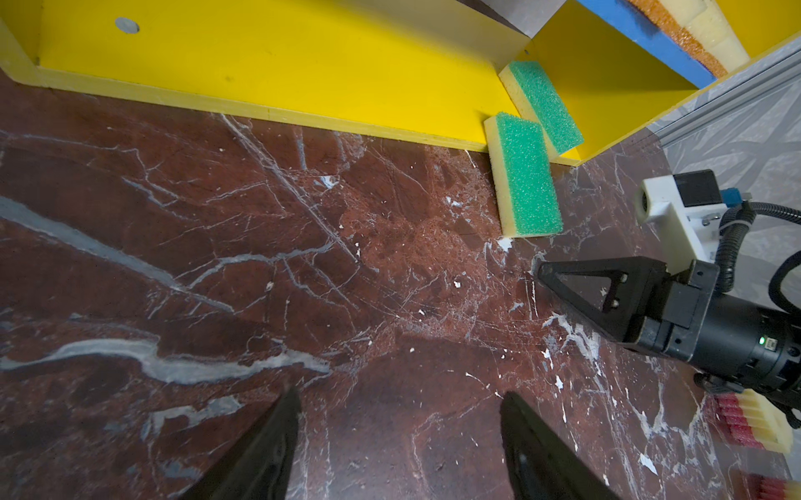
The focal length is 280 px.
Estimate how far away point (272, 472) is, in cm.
8.0
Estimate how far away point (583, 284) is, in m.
0.316
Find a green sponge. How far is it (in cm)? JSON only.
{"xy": [515, 139], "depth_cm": 27.9}
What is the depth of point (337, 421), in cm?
15.6
